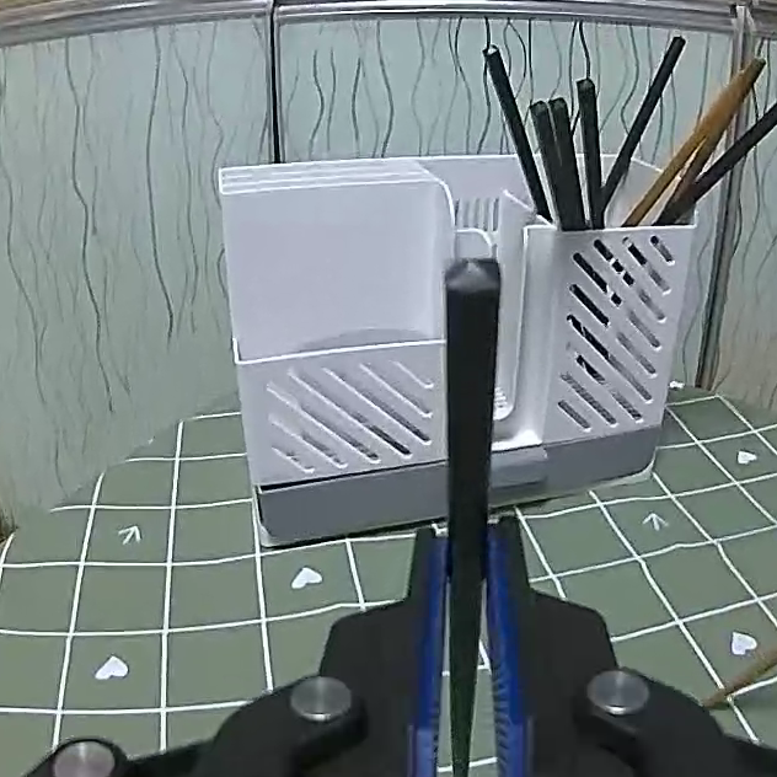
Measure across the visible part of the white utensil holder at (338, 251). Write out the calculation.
Real span ~ 23.7 cm
Edges: (235, 350), (681, 316)
Span in the image = sqrt((681 - 235)**2 + (350 - 316)**2) = 447 px
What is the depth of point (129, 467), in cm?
44.2
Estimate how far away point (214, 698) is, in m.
0.29
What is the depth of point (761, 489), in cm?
44.7
